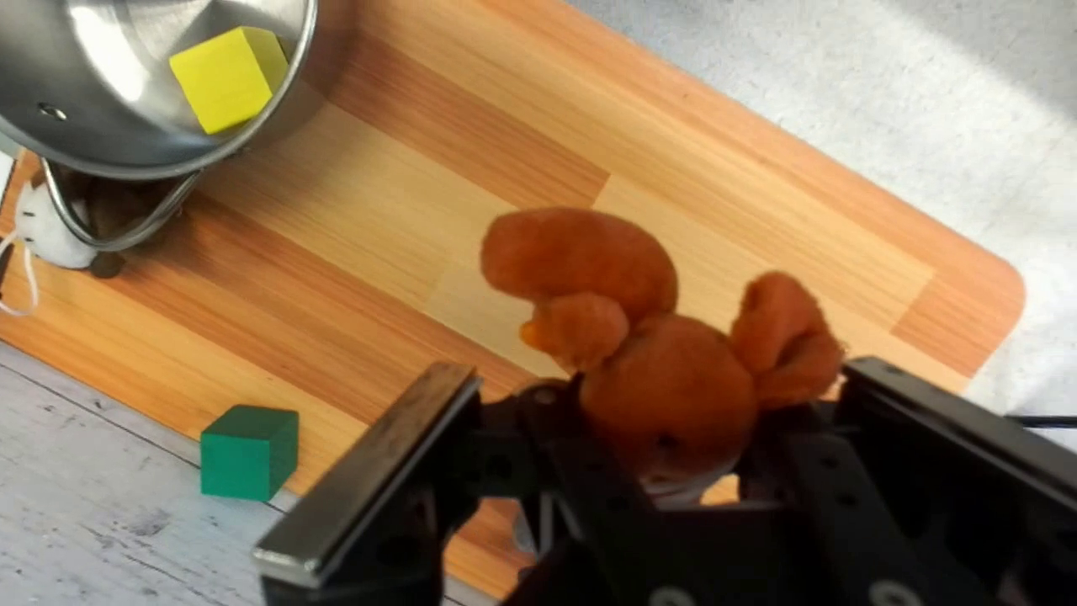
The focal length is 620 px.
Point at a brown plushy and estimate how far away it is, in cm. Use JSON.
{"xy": [669, 379], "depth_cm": 12.4}
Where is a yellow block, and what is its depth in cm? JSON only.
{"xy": [226, 80], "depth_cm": 22.9}
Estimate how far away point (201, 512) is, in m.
0.269
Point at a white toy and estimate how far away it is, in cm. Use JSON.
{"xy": [51, 223], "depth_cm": 23.2}
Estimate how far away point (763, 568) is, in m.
0.083
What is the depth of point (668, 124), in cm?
25.2
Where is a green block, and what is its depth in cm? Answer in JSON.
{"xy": [250, 451], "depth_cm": 26.8}
